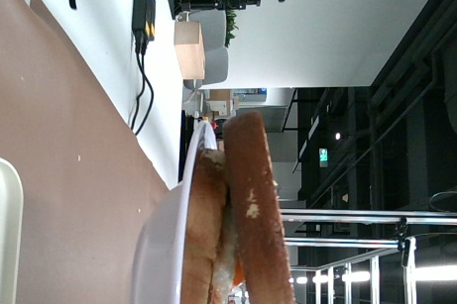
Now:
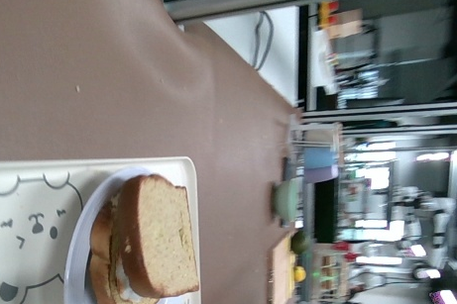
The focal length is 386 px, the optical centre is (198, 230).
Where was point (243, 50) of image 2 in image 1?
[117, 101]
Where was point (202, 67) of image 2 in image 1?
[57, 77]
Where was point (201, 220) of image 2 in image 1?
[27, 272]
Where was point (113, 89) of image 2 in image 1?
out of view
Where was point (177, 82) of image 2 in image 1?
[10, 63]
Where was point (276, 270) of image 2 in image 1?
out of view
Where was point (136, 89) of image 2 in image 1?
out of view
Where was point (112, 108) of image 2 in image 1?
out of view
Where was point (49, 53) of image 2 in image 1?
out of view
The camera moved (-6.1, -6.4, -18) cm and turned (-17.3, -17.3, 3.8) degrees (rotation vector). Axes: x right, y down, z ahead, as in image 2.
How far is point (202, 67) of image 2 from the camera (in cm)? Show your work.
Same point in image 1: (57, 77)
Lens distortion: small
Corrected for the turn = (57, 77) rotated by (17.3, 17.3, -3.8) degrees = (152, -56)
Parallax in y = -56 − 67 = -123 px
Pixels from centre = -56 − 230 = -286 px
Depth = (focal length × move down − pixels from centre × move ahead) / parallax = (386 × (-6.4) − (-286) × (-18)) / (-123) = (-2470.4 − 5148) / (-123) = -7618.4 / (-123) = 61.9 cm
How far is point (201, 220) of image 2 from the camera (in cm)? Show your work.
Same point in image 1: (27, 272)
Lens distortion: small
Corrected for the turn = (27, 272) rotated by (17.3, 17.3, -3.8) degrees = (152, 162)
Parallax in y = 162 − 220 = -58 px
Pixels from centre = 162 − 230 = -68 px
Depth = (focal length × move down − pixels from centre × move ahead) / parallax = (386 × (-6.4) − (-68) × (-18)) / (-58) = (-2470.4 − 1224) / (-58) = -3694.4 / (-58) = 63.7 cm
